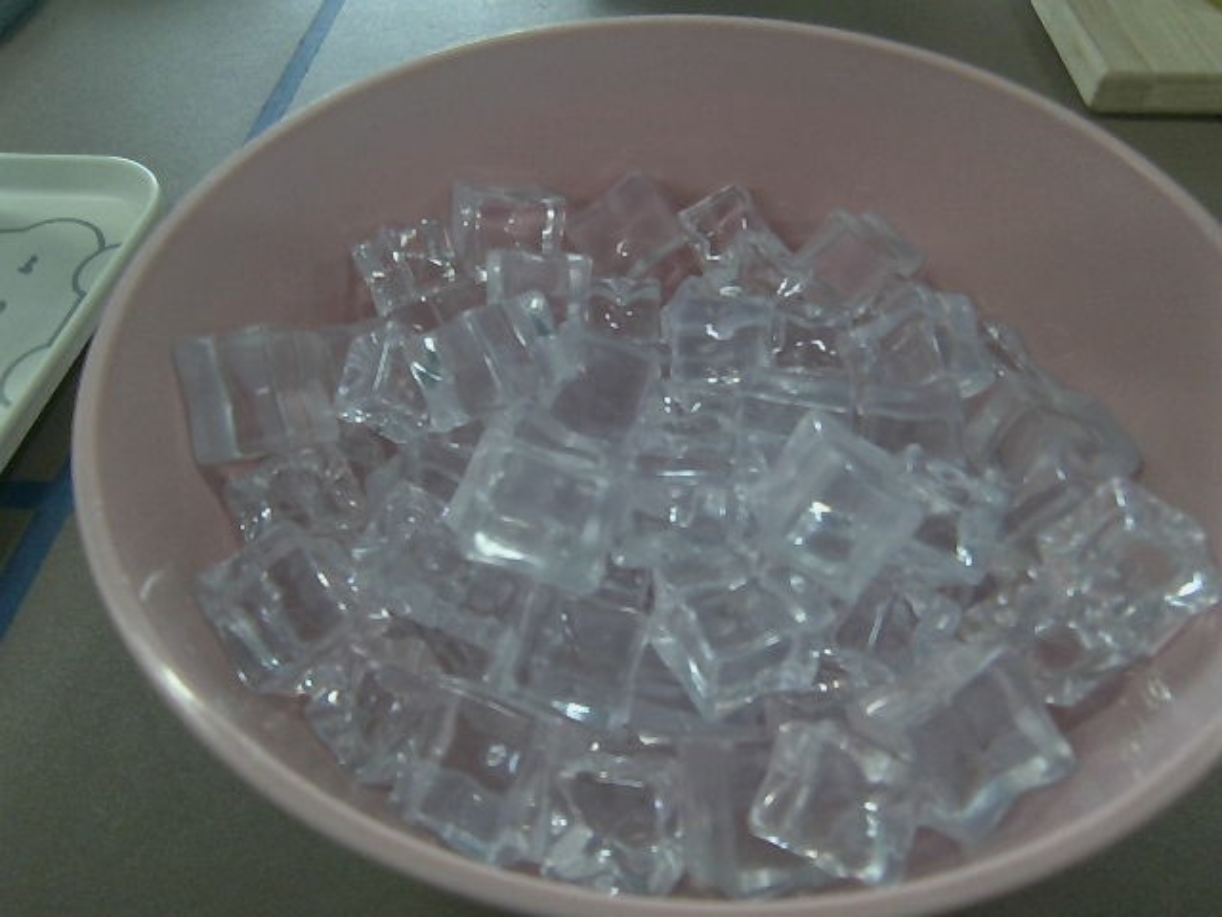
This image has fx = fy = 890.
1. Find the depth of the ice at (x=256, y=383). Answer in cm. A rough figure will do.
It's roughly 18 centimeters from the lens.
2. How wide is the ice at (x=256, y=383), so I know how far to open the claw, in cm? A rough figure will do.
Best guess: 3 centimeters.
